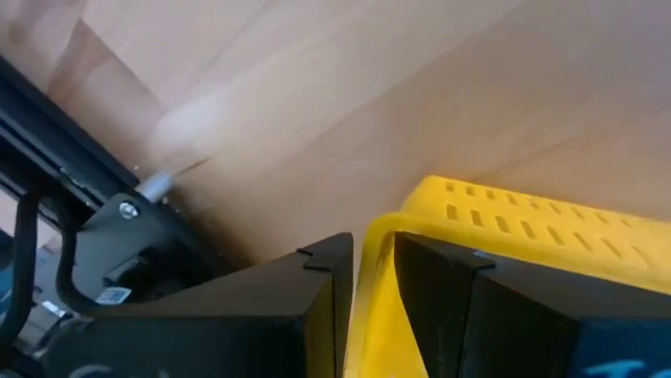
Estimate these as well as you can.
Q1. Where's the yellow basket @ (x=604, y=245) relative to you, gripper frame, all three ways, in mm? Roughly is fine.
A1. 67 millimetres right, 8 millimetres up, 10 millimetres back

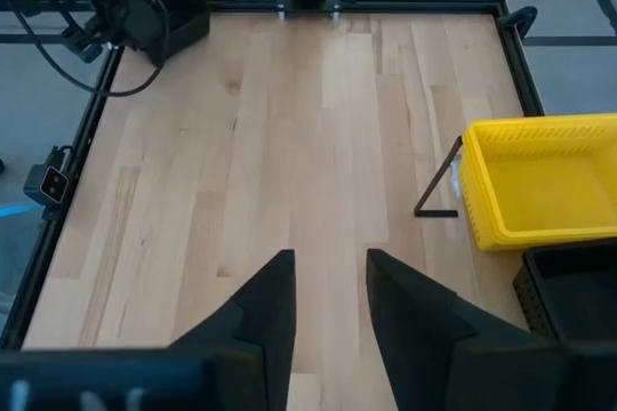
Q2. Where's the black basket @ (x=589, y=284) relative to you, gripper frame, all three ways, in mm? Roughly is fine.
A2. 259 millimetres right, 132 millimetres down, 196 millimetres forward

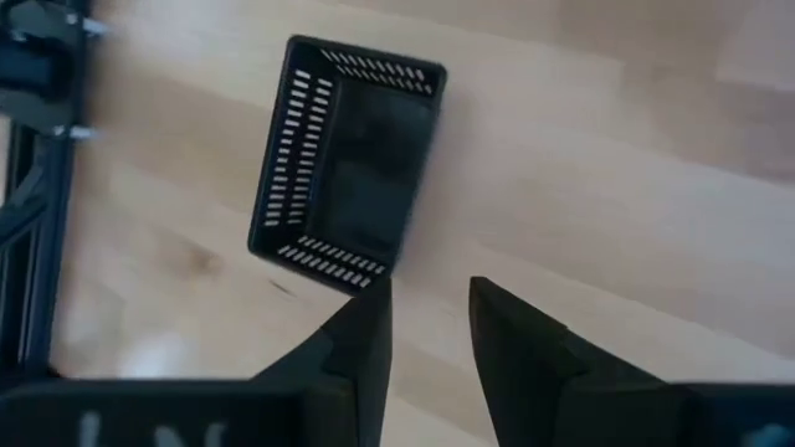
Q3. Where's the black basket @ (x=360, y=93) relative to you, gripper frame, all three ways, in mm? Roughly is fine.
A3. 38 millimetres left, 40 millimetres up, 235 millimetres forward

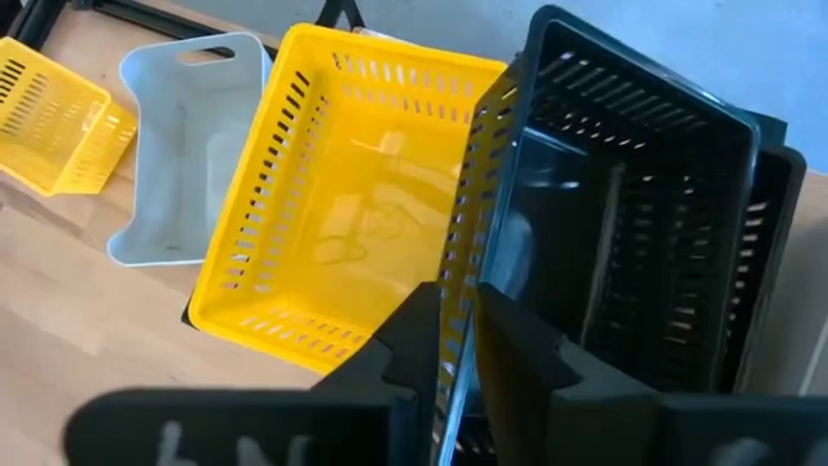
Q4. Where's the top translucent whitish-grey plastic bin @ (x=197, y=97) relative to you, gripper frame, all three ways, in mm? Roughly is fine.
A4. 239 millimetres left, 34 millimetres up, 369 millimetres forward

